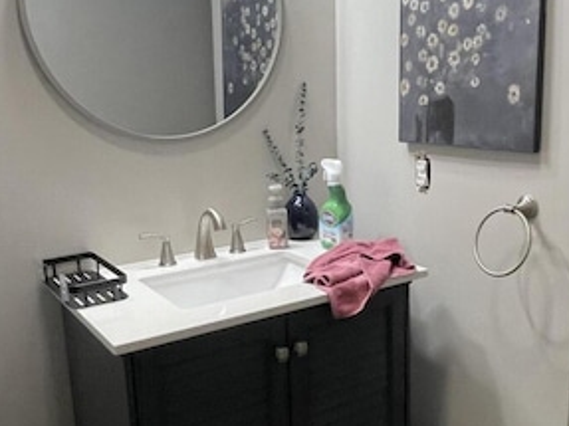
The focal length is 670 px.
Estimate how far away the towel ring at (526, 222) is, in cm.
150.6
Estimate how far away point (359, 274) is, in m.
1.58
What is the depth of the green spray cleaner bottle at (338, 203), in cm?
188.9
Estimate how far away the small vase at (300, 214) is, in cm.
197.5
